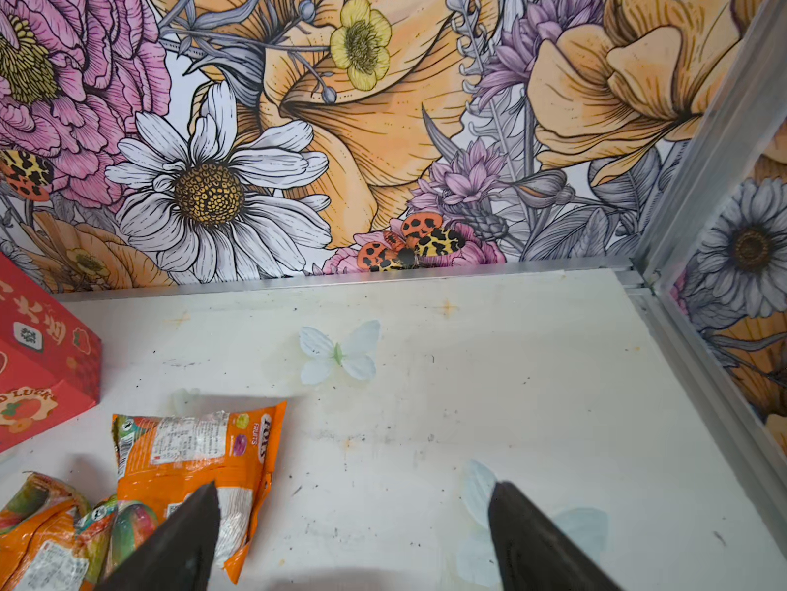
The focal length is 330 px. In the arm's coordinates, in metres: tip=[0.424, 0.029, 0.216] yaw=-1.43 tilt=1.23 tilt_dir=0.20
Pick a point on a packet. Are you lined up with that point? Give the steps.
Packet: at (175, 452)
Where the gripper would land if it went straight down: (403, 589)
Error right in the image ≈ -0.180 m
Error up in the image ≈ 0.086 m
Image right, in the arm's axes = (cos(yaw), sin(yaw)) = (cos(-1.43), sin(-1.43)) = (0.140, -0.990)
Image up, in the arm's axes = (-sin(yaw), cos(yaw)) = (0.990, 0.140)
Move = error right × image right + error up × image up = -0.180 × (0.140, -0.990) + 0.086 × (0.990, 0.140) = (0.060, 0.190) m
New position = tip + move = (0.424, 0.029) + (0.060, 0.190) = (0.484, 0.219) m
Length of the move = √(0.060² + 0.190²) = 0.199 m
Lined up (within 0.02 m)? 0.199 ≥ 0.02, so no
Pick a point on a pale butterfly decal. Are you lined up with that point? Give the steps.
Pale butterfly decal: at (329, 353)
Where the gripper would land if it went straight down: (403, 589)
Error right in the image ≈ -0.065 m
Error up in the image ≈ 0.211 m
Image right, in the arm's axes = (cos(yaw), sin(yaw)) = (cos(-1.43), sin(-1.43)) = (0.140, -0.990)
Image up, in the arm's axes = (-sin(yaw), cos(yaw)) = (0.990, 0.140)
Move = error right × image right + error up × image up = -0.065 × (0.140, -0.990) + 0.211 × (0.990, 0.140) = (0.200, 0.094) m
New position = tip + move = (0.424, 0.029) + (0.200, 0.094) = (0.624, 0.123) m
Length of the move = √(0.200² + 0.094²) = 0.221 m
Lined up (within 0.02 m)? 0.221 ≥ 0.02, so no
